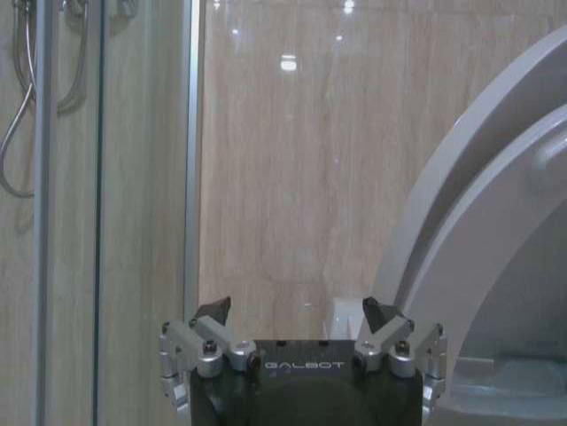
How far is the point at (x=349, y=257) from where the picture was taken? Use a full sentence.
The distance from the camera to the point at (x=349, y=257) is 82.5cm.
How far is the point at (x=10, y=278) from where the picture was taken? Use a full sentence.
The distance from the camera to the point at (x=10, y=278) is 84.1cm.
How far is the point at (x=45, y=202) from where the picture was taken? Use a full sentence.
The distance from the camera to the point at (x=45, y=202) is 37.5cm.
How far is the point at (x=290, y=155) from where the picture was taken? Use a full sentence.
The distance from the camera to the point at (x=290, y=155) is 83.4cm.
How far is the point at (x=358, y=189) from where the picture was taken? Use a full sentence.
The distance from the camera to the point at (x=358, y=189) is 82.8cm.
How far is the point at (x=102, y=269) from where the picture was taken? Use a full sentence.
The distance from the camera to the point at (x=102, y=269) is 46.7cm.
